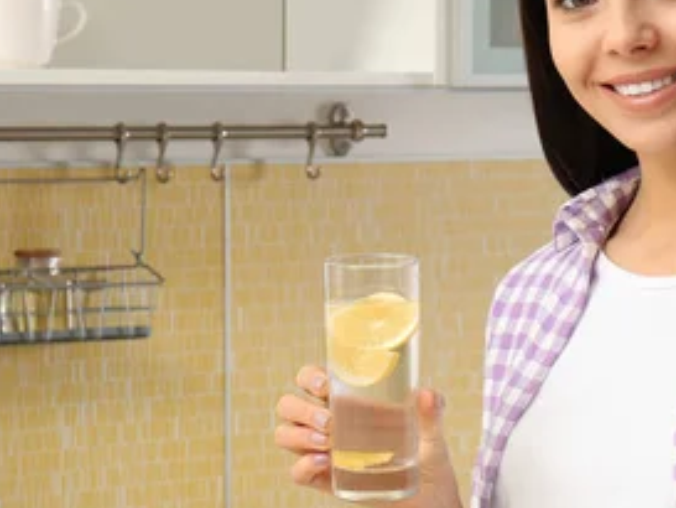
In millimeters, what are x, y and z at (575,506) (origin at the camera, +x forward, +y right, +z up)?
(1626, 167, -178)

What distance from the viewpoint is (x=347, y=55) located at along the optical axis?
2.85 metres

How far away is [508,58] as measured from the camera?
2730 millimetres

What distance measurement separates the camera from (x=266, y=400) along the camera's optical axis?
305 cm

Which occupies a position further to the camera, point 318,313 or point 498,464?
point 318,313

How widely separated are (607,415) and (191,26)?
4.67ft

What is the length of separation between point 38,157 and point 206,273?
29 cm

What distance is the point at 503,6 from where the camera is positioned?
2.73 m

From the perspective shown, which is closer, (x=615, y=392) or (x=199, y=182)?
(x=615, y=392)

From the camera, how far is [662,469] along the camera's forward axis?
1.57 m

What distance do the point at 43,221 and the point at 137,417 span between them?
0.94ft

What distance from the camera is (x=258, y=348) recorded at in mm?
3031

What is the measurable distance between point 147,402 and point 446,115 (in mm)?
589

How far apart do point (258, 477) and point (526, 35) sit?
1398mm

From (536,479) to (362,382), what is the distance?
0.16 m

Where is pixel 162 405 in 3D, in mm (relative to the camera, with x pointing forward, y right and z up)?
(2959, -223, -192)

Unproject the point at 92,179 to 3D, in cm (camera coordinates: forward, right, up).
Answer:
(287, -30, 9)

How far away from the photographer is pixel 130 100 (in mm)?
2871

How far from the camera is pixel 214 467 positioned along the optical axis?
3.01 m

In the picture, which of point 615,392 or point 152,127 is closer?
point 615,392

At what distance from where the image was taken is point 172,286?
2.95m
